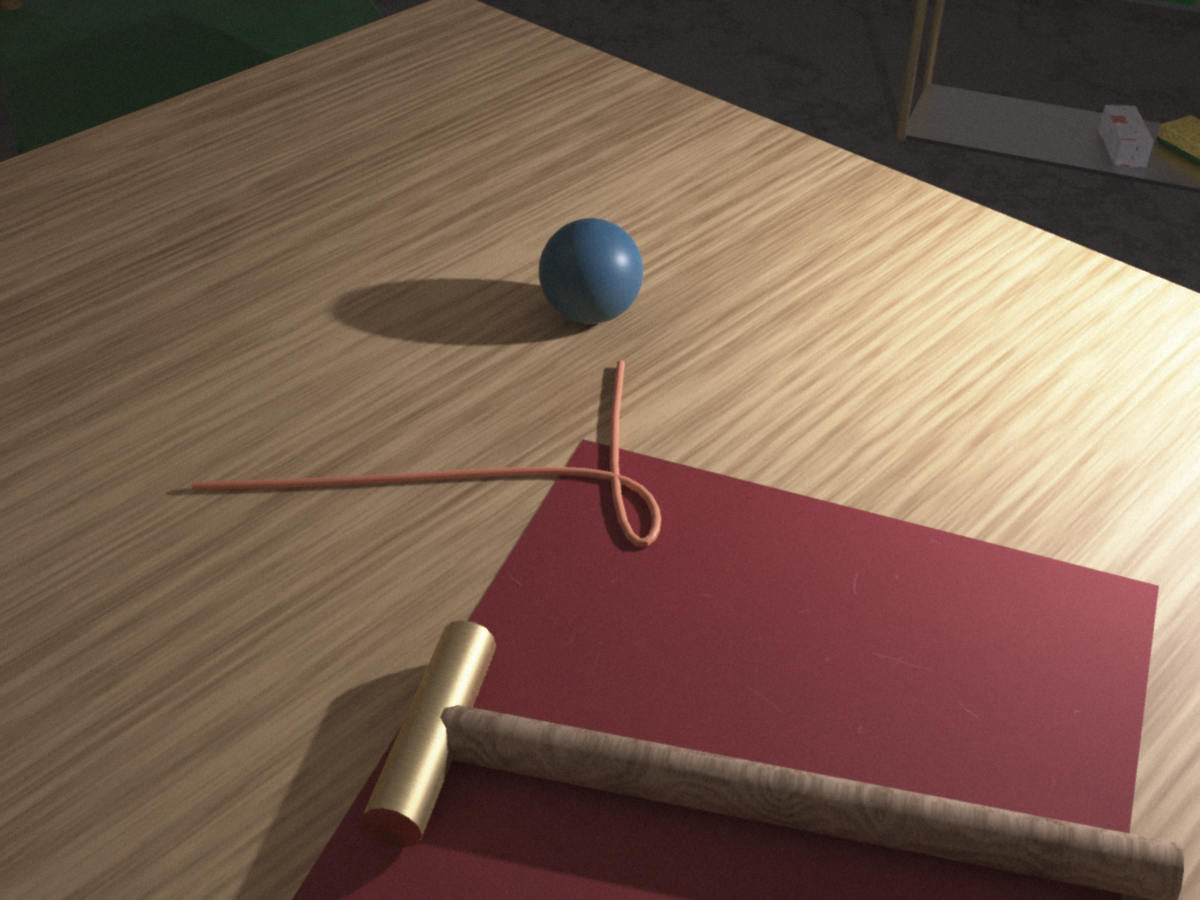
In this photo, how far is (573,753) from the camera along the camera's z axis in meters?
0.614

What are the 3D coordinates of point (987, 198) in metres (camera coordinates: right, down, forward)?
(0.626, -0.407, 2.278)

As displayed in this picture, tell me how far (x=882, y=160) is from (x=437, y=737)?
6.354 feet

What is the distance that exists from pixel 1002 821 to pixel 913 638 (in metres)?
0.129

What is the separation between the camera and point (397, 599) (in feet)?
2.357

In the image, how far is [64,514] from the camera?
30.15 inches

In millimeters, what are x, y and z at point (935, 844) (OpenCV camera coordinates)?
(140, 165, 588)

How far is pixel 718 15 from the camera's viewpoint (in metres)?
2.833

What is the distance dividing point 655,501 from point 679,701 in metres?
0.137

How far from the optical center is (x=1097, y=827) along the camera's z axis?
0.588 meters

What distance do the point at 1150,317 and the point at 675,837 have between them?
516 mm

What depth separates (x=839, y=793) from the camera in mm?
597

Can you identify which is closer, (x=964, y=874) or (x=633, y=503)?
(x=964, y=874)

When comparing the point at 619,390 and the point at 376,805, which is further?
the point at 619,390

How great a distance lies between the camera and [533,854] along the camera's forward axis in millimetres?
602

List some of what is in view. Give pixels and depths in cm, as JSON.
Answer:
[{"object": "ball", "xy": [590, 271], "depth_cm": 86.2}]

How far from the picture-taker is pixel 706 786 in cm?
60.4

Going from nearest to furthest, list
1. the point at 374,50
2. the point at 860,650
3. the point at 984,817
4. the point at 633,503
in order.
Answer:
the point at 984,817 → the point at 860,650 → the point at 633,503 → the point at 374,50
